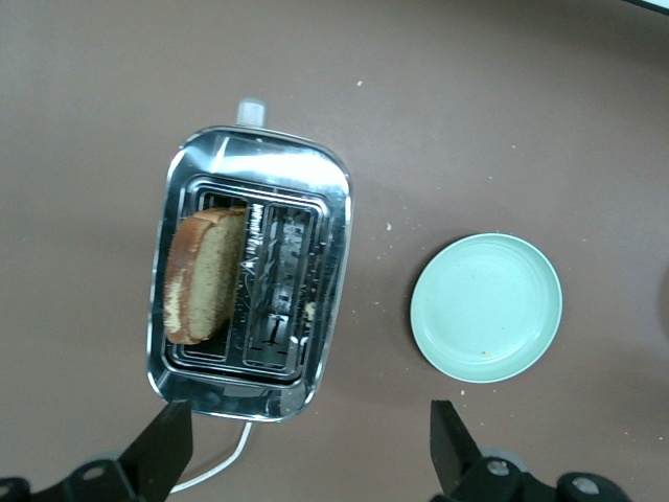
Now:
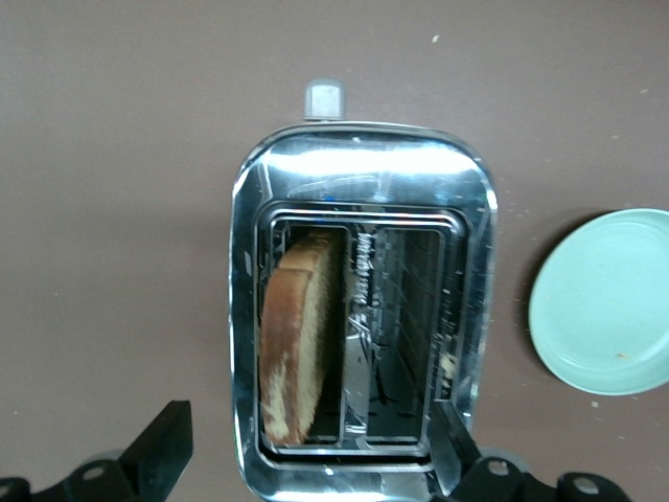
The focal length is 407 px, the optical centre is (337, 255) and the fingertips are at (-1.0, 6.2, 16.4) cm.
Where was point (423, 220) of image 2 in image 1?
[300, 201]
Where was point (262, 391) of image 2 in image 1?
[165, 295]
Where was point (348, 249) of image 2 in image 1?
[246, 214]
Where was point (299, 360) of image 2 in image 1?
[193, 276]
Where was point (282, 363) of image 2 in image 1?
[180, 274]
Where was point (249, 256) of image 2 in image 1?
[176, 209]
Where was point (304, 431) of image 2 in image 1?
[195, 336]
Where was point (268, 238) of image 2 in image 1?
[191, 199]
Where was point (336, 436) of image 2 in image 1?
[223, 355]
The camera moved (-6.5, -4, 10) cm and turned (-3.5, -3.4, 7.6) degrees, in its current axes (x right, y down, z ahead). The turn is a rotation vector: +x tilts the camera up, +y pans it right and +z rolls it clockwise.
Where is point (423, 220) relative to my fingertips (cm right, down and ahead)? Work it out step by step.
In image 1: (300, 201)
Lens distortion: small
With the camera's turn undone = (300, 201) rotated by (3.5, 3.4, -7.6) degrees = (315, 180)
Disparity in x = 315 − 423 = -108 px
Pixels from centre = 315 − 337 = -22 px
Depth = (focal length × move right − pixels from centre × move ahead) ÷ disparity = (407 × (-6.5) − (-22) × 10) ÷ (-108) = (-2645.5 − (-220)) ÷ (-108) = -2425.5 ÷ (-108) = 22.5 cm
Right of the camera = (x − centre x) × depth ÷ focal length = (423 − 337) × 22.5 ÷ 407 = 4.8 cm
Down from the camera = (y − centre y) × depth ÷ focal length = (220 − 255) × 22.5 ÷ 407 = -1.9 cm
Offset = (right, down, depth) − fingertips = (4.8, -1.9, 22.5) − (-1.0, 6.2, 16.4) = (5.8, -8.1, 6.1) cm
Between the fingers? no
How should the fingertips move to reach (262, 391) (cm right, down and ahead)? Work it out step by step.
In image 1: (165, 295)
Lens distortion: small
With the camera's turn undone = (165, 295) rotated by (3.5, 3.4, -7.6) degrees = (199, 290)
Disparity in y = 290 − 391 = -101 px
Pixels from centre = 290 − 255 = 35 px
Depth = (focal length × move down − pixels from centre × move ahead) ÷ disparity = (407 × (-4) − 35 × 10) ÷ (-101) = (-1628 − 350) ÷ (-101) = -1978 ÷ (-101) = 19.6 cm
Right of the camera = (x − centre x) × depth ÷ focal length = (262 − 337) × 19.6 ÷ 407 = -3.6 cm
Down from the camera = (y − centre y) × depth ÷ focal length = (391 − 255) × 19.6 ÷ 407 = 6.5 cm
Offset = (right, down, depth) − fingertips = (-3.6, 6.5, 19.6) − (-1.0, 6.2, 16.4) = (-2.6, 0.3, 3.2) cm
Between the fingers? no
